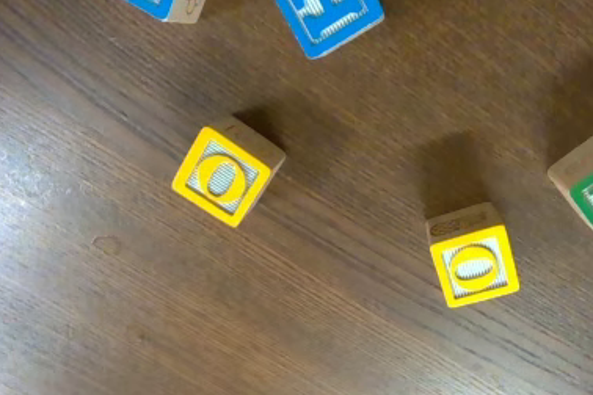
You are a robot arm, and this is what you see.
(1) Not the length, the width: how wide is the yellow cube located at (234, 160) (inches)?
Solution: 1.2 in
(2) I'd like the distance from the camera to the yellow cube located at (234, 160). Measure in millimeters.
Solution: 194 mm
